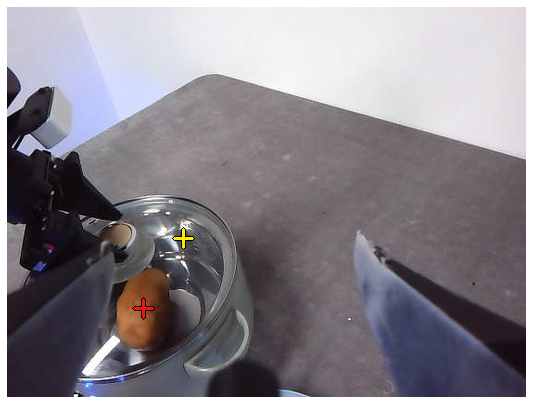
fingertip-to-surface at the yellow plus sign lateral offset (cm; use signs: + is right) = -6.9
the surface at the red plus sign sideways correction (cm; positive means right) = -10.1
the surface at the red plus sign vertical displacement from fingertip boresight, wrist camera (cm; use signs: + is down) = 23.0
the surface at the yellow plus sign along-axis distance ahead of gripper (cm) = 36.2
